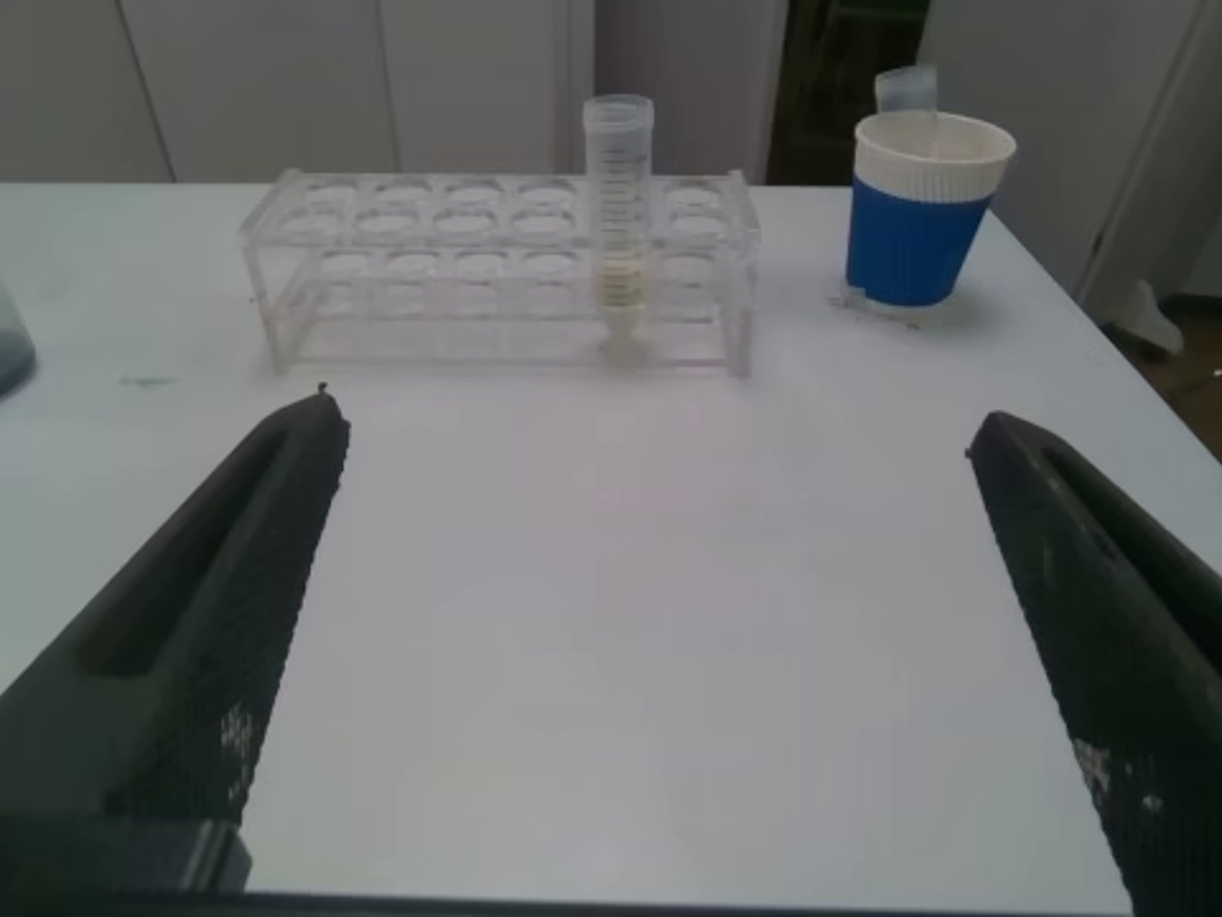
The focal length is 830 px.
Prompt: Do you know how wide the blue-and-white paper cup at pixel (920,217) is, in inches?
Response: ~2.5 inches

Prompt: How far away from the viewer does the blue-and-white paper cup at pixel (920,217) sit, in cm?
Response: ~41.4 centimeters

